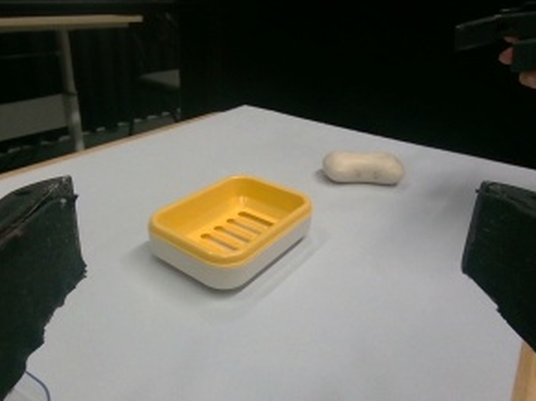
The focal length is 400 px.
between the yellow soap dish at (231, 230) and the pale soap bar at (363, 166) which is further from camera pale soap bar
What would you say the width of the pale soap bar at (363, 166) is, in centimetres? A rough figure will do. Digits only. 3
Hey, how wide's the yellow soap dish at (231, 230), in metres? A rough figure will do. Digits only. 0.14
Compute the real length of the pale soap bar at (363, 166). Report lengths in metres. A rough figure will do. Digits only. 0.09
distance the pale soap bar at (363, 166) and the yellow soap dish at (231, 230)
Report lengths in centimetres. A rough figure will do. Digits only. 20
